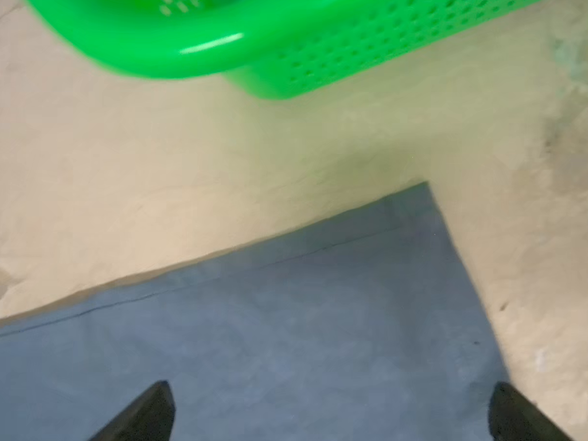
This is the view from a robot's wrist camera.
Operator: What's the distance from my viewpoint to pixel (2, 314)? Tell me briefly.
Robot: In camera coordinates, pixel (2, 314) has a depth of 20.8 centimetres.
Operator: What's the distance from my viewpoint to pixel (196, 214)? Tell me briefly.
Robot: In camera coordinates, pixel (196, 214) has a depth of 18.8 centimetres.
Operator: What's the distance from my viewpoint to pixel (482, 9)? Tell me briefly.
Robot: In camera coordinates, pixel (482, 9) has a depth of 14.0 centimetres.
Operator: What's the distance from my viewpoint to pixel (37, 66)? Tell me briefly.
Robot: In camera coordinates, pixel (37, 66) has a depth of 22.7 centimetres.
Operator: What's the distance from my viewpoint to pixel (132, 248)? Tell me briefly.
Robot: In camera coordinates, pixel (132, 248) has a depth of 19.4 centimetres.
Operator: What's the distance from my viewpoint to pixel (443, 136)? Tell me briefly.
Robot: In camera coordinates, pixel (443, 136) has a depth of 16.2 centimetres.
